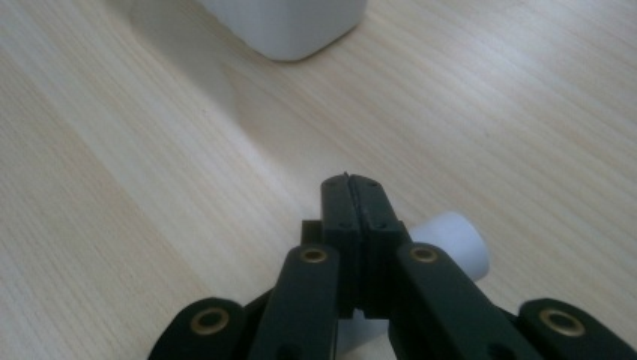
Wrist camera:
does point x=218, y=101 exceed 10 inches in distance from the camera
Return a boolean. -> False
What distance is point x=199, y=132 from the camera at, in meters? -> Estimated at 0.145 meters.
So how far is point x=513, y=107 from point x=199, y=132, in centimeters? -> Straight line: 15.1 centimeters.
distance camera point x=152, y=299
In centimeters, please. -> Maybe 11.6 centimeters.
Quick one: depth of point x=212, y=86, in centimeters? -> 15.6 centimeters, roughly.
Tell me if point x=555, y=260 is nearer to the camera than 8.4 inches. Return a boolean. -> True
